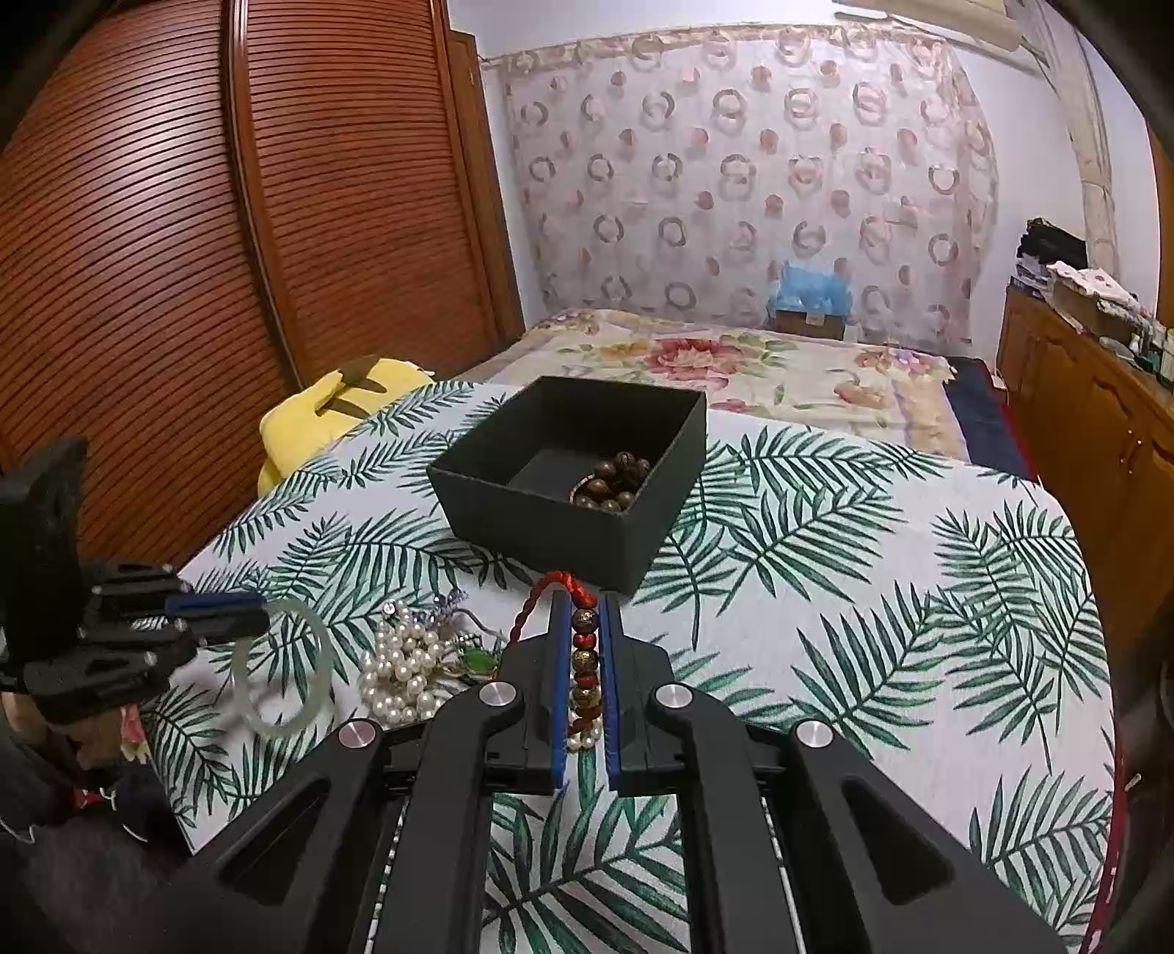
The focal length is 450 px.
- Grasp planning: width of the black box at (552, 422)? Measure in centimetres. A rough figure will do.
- 14 centimetres or so.
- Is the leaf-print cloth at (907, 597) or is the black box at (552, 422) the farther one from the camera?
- the black box
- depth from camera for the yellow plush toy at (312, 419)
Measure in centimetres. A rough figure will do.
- Roughly 65 centimetres from the viewpoint.
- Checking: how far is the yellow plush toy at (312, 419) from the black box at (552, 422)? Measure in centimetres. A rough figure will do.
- approx 53 centimetres
